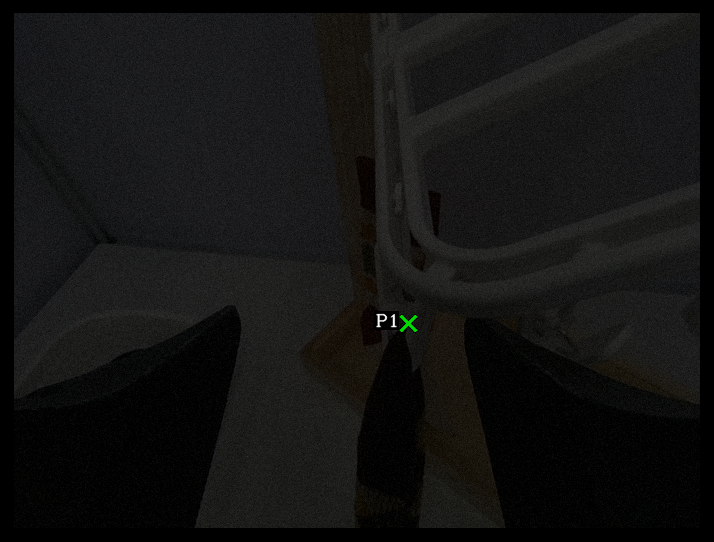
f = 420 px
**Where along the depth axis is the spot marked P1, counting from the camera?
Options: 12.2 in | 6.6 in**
6.6 in

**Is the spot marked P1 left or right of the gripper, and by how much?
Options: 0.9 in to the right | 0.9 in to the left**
0.9 in to the right

